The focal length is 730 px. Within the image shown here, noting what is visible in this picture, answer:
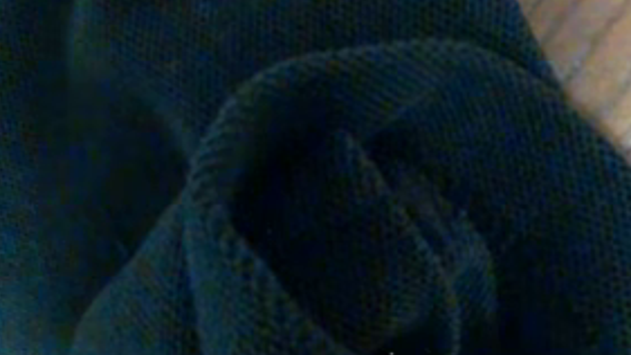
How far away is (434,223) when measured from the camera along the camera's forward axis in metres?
0.092

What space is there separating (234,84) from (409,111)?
0.023 metres

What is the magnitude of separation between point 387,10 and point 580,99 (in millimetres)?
25

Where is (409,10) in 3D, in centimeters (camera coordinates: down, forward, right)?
(-2.0, 9.0, 1.1)

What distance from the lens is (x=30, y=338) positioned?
0.109m

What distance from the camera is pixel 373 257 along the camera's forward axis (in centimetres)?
9.0

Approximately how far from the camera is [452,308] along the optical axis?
90mm

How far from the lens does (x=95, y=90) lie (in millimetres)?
100

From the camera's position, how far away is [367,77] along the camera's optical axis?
8.5 centimetres

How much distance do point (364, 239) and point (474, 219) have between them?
0.014 meters

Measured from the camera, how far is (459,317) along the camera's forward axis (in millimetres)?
93

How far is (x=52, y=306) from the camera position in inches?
4.22

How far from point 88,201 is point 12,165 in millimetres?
13

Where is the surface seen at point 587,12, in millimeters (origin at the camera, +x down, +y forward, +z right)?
(-19, 87, 31)

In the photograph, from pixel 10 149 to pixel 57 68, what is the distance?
0.047 ft

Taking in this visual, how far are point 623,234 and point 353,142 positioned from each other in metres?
0.033

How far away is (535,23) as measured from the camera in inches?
3.47

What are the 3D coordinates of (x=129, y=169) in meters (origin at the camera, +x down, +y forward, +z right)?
(-0.001, 0.102, -0.027)
